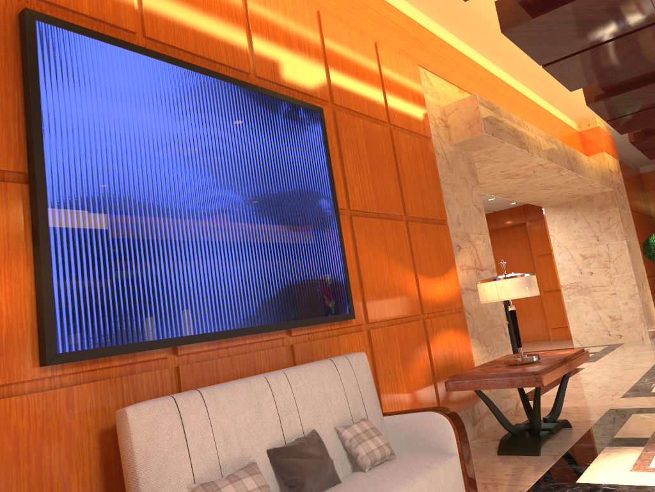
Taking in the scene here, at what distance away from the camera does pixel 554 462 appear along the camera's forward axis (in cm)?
378

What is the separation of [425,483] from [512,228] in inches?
450

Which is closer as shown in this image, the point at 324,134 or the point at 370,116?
the point at 324,134

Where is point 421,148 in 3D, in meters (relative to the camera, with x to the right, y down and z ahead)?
(0.86, -0.68, 5.15)

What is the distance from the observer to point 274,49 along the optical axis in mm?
3725

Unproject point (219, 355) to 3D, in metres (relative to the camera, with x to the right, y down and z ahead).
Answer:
(-0.54, 0.66, 2.83)

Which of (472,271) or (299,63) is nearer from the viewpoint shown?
(299,63)

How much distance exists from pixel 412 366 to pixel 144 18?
292cm

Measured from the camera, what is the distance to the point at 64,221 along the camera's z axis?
7.44ft

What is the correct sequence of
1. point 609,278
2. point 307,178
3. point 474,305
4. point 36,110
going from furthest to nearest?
1. point 609,278
2. point 474,305
3. point 307,178
4. point 36,110

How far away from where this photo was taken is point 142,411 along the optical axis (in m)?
2.15

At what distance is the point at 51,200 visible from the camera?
7.38 ft

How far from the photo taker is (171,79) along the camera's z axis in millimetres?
2888

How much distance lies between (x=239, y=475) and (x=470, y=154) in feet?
15.5

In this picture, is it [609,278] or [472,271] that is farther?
[609,278]

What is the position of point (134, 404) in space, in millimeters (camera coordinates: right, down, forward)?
(-736, 691, 2163)

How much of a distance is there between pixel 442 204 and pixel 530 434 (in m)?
2.07

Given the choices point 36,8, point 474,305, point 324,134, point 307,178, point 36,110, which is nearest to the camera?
point 36,110

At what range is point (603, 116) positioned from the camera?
7.61 m

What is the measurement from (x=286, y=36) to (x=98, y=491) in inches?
115

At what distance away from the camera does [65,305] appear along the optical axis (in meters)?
2.20

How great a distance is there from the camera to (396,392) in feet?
13.0

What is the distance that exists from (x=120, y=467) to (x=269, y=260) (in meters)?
1.28
